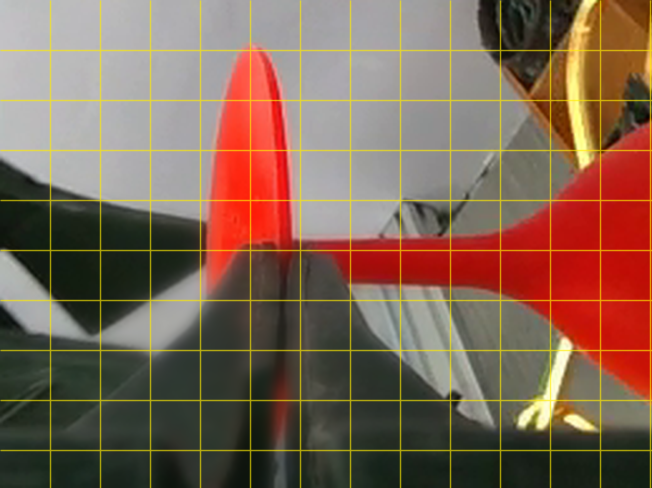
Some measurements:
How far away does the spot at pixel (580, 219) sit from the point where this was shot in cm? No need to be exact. roughly 19 cm
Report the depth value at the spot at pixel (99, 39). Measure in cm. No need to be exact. roughly 69 cm
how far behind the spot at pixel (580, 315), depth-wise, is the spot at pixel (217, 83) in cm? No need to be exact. roughly 55 cm
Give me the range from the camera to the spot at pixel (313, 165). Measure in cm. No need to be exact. roughly 81 cm
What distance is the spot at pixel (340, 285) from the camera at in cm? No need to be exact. roughly 12 cm
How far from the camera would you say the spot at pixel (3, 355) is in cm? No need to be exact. roughly 30 cm
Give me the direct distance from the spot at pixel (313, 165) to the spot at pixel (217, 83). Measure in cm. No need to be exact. roughly 12 cm
